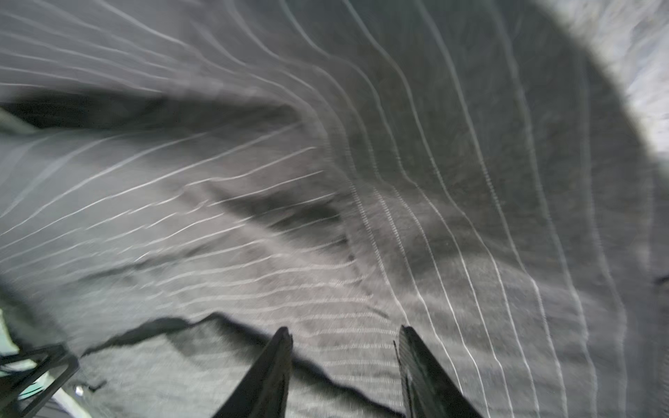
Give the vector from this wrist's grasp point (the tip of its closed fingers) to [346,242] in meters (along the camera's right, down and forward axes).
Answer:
(0.003, -0.032, 0.032)

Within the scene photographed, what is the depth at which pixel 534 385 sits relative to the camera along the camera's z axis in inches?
4.96

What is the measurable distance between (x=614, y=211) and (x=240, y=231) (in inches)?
6.87

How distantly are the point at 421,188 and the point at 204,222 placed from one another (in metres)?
0.133

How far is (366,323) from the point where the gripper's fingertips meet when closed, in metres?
0.056

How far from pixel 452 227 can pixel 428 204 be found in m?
0.015

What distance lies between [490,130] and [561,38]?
1.19 inches

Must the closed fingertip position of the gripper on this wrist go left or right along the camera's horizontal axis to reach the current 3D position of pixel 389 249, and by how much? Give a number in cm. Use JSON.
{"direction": "right", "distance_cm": 2.5}

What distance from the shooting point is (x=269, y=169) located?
0.401 feet

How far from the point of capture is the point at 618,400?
11.4 cm

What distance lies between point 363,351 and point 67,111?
0.235 meters

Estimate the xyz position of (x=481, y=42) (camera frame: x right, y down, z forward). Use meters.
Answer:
(0.047, -0.052, 0.080)

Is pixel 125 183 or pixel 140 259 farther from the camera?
pixel 140 259

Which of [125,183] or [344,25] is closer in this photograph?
[344,25]

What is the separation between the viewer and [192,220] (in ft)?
0.501

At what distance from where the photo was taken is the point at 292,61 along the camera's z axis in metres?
0.099

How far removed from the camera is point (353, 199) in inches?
4.55

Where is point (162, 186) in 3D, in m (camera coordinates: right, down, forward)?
(-0.114, -0.011, 0.148)

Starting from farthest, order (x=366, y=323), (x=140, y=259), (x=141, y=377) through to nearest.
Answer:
1. (x=141, y=377)
2. (x=140, y=259)
3. (x=366, y=323)

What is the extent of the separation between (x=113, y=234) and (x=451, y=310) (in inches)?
9.78

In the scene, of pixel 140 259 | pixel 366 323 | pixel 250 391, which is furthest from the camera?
pixel 140 259

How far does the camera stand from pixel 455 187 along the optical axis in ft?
0.329

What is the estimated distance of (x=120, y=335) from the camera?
25.8 cm

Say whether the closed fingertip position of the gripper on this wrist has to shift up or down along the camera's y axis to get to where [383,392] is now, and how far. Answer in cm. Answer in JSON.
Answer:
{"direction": "down", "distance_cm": 7.3}

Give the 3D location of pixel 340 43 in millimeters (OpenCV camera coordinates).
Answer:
(-1, -59, 92)

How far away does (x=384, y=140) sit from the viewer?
0.333 ft

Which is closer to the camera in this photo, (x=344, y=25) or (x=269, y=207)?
(x=344, y=25)
